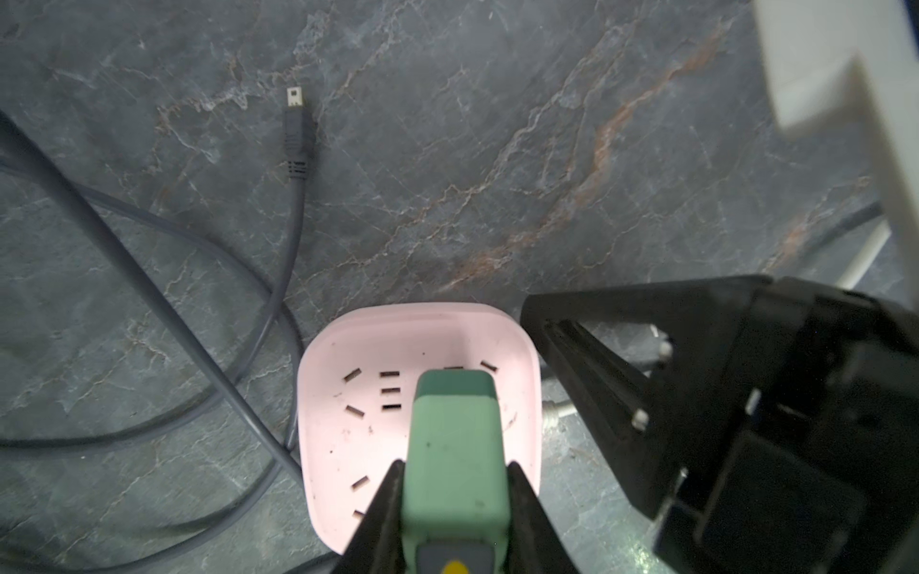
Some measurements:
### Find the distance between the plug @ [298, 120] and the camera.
5.2 in

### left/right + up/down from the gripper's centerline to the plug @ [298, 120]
left: 2.6 in and up: 3.4 in

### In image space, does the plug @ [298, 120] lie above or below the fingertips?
above

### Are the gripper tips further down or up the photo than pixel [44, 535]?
up

